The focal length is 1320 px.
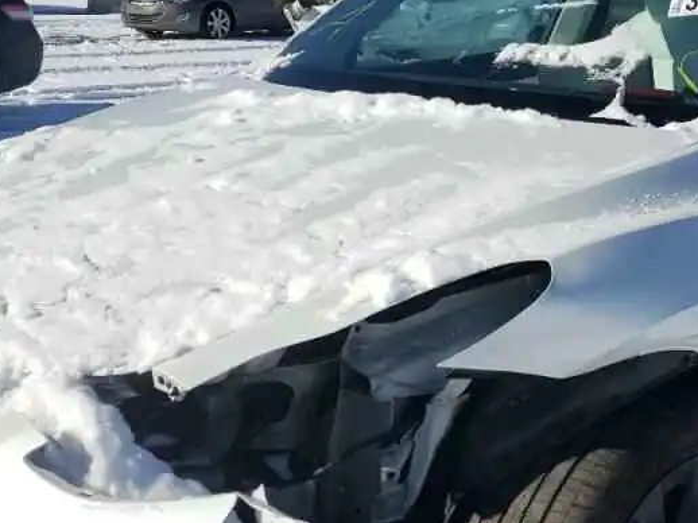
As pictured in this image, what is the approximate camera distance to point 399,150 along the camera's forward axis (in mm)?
2708

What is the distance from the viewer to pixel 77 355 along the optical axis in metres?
2.10

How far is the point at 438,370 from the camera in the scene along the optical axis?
6.64ft

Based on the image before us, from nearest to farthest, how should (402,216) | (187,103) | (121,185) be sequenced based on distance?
(402,216)
(121,185)
(187,103)

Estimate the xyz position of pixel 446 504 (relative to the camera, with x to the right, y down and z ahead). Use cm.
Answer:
(16, 39, 213)

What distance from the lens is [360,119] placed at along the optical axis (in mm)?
2978

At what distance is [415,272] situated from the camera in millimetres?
2041

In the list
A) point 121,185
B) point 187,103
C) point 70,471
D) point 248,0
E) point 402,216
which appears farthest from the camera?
point 248,0

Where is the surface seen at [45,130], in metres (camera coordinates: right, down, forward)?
(-0.78, -0.34, 3.53)

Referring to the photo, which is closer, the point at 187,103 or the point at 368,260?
the point at 368,260

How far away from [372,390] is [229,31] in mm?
18615

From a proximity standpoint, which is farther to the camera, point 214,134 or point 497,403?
point 214,134

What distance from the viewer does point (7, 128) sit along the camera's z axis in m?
9.98

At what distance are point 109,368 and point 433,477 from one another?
53 cm

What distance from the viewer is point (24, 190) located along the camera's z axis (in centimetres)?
292

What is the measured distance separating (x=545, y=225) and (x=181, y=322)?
0.62 meters

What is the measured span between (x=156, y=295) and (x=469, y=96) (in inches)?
42.6

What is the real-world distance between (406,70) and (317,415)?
4.69 ft

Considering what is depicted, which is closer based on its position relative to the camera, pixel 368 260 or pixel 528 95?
pixel 368 260

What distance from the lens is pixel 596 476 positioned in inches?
81.5

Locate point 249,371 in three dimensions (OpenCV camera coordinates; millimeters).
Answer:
(-146, 165, 2008)

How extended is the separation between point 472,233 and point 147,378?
0.57 metres

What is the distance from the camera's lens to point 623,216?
2.25 m
